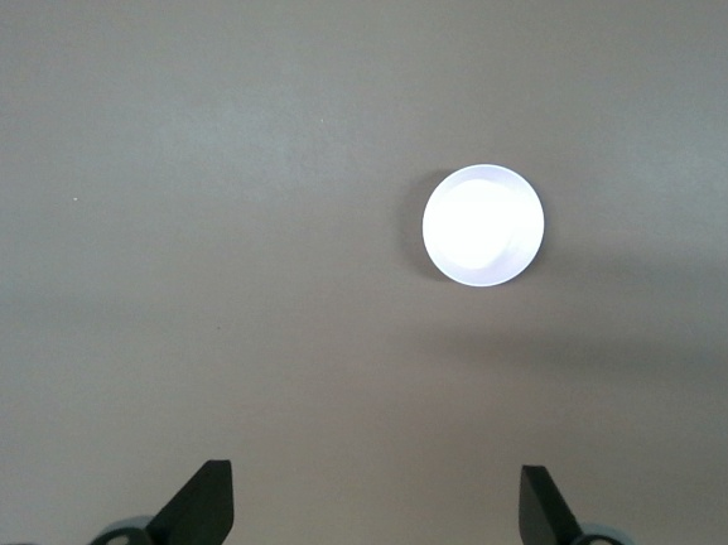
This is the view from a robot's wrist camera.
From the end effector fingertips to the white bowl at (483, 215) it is 39.4 centimeters.
